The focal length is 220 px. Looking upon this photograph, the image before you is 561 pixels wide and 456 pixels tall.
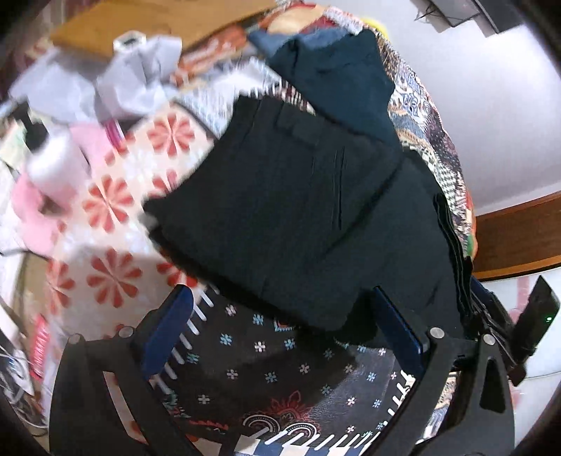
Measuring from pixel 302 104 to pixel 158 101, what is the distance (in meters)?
0.192

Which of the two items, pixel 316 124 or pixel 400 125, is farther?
pixel 400 125

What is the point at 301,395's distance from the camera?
89 mm

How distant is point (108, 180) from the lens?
4.78 inches

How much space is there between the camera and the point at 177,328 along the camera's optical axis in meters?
0.083

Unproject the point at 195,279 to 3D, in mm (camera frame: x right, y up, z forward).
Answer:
(-55, -33, 126)

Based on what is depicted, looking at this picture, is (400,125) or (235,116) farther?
(400,125)

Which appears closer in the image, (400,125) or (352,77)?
(352,77)

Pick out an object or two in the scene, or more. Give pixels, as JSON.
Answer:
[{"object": "dark navy fabric pants", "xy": [298, 210]}]

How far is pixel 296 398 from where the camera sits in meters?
0.087

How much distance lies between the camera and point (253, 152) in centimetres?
16.0

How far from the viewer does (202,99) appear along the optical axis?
0.172 metres

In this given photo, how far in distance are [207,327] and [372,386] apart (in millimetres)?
108

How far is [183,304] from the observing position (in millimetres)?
94

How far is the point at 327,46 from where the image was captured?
0.285 meters

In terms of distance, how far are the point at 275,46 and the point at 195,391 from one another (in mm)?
387

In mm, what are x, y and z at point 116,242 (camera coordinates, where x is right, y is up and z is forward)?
(-113, -11, 116)

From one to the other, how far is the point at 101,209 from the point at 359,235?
7.28 inches
